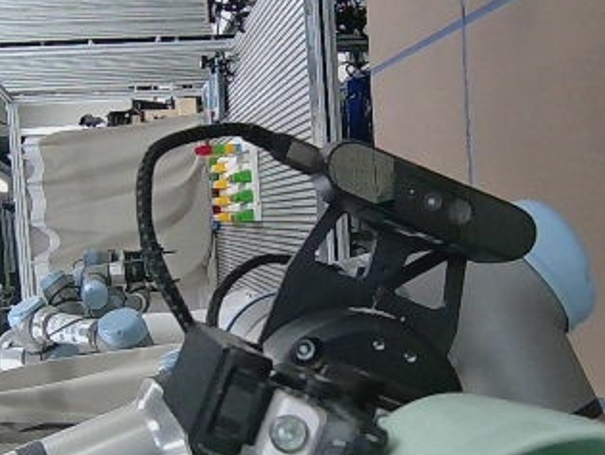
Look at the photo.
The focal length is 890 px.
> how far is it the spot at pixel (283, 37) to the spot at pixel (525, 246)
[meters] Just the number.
2.062
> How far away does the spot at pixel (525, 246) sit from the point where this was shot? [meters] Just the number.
0.373
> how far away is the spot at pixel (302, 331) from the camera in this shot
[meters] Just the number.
0.343
